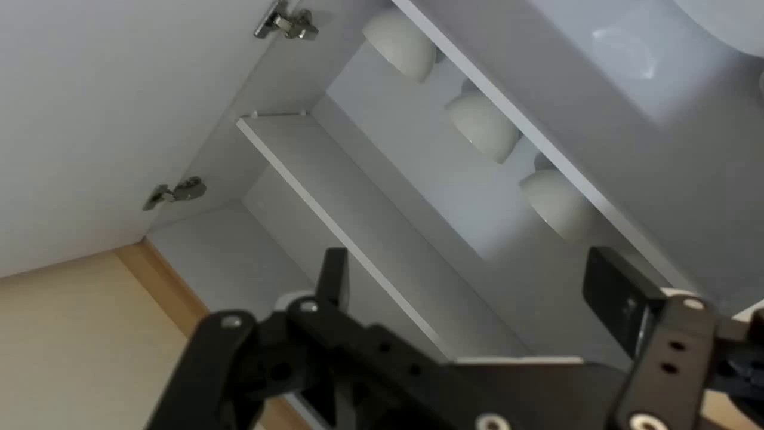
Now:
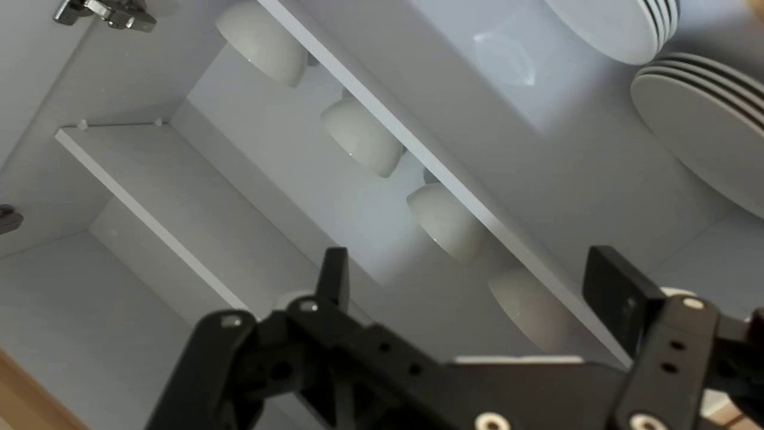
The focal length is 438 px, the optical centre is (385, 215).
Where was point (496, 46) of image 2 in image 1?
[615, 40]
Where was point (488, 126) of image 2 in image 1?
[602, 117]
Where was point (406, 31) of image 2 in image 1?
[524, 28]
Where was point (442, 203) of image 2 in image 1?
[554, 188]
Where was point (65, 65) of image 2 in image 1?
[255, 69]
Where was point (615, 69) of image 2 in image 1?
[742, 60]
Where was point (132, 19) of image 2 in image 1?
[304, 31]
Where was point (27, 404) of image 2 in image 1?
hidden
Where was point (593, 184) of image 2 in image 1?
[711, 175]
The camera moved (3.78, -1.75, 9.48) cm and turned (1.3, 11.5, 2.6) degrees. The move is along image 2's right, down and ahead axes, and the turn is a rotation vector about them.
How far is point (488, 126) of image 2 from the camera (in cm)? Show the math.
Same point in image 1: (602, 117)
Lens distortion: small
Corrected for the turn = (602, 117) rotated by (-1.3, -11.5, -2.6) degrees = (497, 127)
Parallax in x = 497 - 488 = 9 px, too small to triangulate
Depth by eye: about 71.6 cm
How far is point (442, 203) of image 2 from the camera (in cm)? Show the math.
Same point in image 1: (554, 188)
Lens distortion: small
Corrected for the turn = (554, 188) rotated by (-1.3, -11.5, -2.6) degrees = (458, 194)
Parallax in x = 458 - 442 = 16 px
Pixels from centre = 458 - 385 = 73 px
Depth = (focal length * move right - pixels from centre * move ahead) / parallax = (438 * 3.78 - 73 * 9.48) / 16 = (1655.64 - 692.04) / 16 = 963.6 / 16 = 60.2 cm
